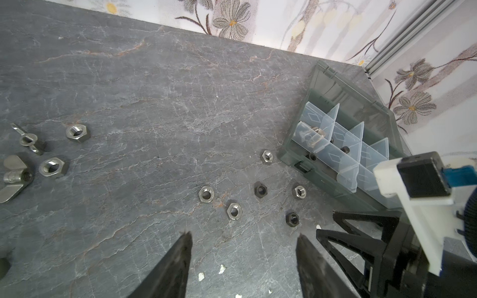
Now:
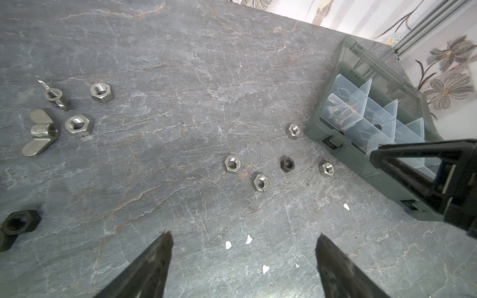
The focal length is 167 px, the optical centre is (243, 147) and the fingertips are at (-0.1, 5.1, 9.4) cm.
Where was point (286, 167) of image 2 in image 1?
[259, 193]
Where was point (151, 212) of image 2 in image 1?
[124, 250]
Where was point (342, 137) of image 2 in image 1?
[311, 162]
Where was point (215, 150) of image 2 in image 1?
[190, 182]
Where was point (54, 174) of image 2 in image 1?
[26, 219]
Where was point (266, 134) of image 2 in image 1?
[241, 162]
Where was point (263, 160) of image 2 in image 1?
[238, 187]
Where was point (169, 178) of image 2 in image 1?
[143, 214]
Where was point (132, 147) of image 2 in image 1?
[107, 184]
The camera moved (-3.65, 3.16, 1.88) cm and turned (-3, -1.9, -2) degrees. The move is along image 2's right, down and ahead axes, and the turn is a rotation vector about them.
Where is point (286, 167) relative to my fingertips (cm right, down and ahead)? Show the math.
Same point in image 1: (259, 193)
Lens distortion: small
With the camera's turn undone = (259, 193) rotated by (3, 1.9, 2) degrees = (263, 184)
Shift in x = 263 - 286 = -23 px
Pixels from centre = 263 - 243 = 20 px
Depth = (focal length * move right - pixels from centre * move ahead) / shift = (167 * (-3.65) - 20 * 1.88) / (-23) = (-609.55 - 37.6) / (-23) = -647.15 / (-23) = 28.1 cm
Right of the camera ≈ 7.1 cm
Down from the camera ≈ 3.2 cm
From the fingertips = (right, down, depth) - fingertips = (7.1, 3.2, 28.1) - (-0.1, 5.1, 9.4) = (7.2, -1.9, 18.7) cm
Between the fingers? no
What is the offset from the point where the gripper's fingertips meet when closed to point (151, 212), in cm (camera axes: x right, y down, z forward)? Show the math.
Same point in image 1: (124, 250)
Lens distortion: small, but non-square pixels can throw off triangulation
Depth by eye ≈ 21.1 cm
Right of the camera ≈ -11.7 cm
Down from the camera ≈ 7.8 cm
From the fingertips = (right, down, depth) - fingertips = (-11.7, 7.8, 21.1) - (-0.1, 5.1, 9.4) = (-11.6, 2.7, 11.7) cm
Between the fingers? no
